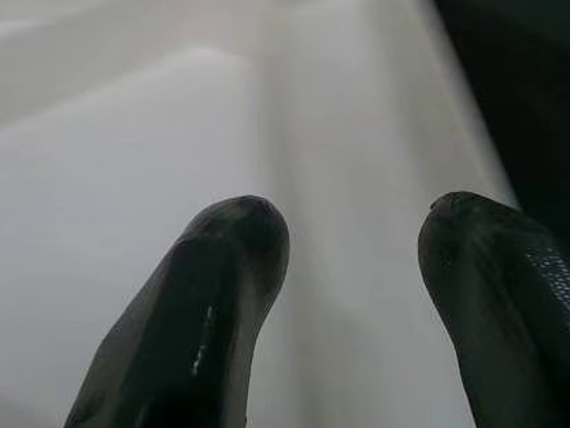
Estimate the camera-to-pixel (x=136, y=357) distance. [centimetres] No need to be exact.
Maybe 6 centimetres.
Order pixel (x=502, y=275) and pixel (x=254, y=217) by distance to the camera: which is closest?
I'd say pixel (x=502, y=275).
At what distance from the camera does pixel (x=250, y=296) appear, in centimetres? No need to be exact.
Looks like 8 centimetres.
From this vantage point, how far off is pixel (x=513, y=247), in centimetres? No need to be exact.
Roughly 7 centimetres.
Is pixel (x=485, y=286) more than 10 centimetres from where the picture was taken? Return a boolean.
False
